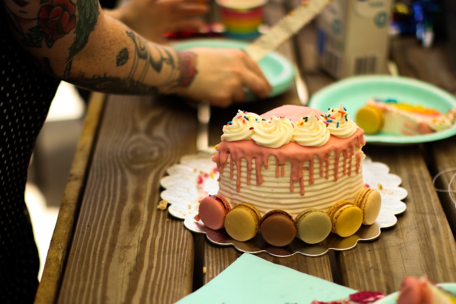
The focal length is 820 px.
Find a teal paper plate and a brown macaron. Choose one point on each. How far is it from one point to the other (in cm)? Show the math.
Teal paper plate: pixel (266, 64), depth ≈ 144.9 cm
Brown macaron: pixel (277, 228), depth ≈ 94.3 cm
Difference in the image plane ≈ 24.3 cm
Depth difference = 144.9 − 94.3 = 50.6 cm
Straight-line distance = √(difference in the image plane² + depth difference²) = √(24.3² + 50.6²) = 56.1 cm
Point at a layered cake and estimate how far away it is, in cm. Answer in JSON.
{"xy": [294, 174], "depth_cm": 94.8}
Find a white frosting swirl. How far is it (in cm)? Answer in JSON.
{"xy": [273, 132], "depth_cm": 95.0}
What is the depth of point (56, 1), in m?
0.916
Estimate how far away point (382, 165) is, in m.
1.120
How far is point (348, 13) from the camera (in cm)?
132.3
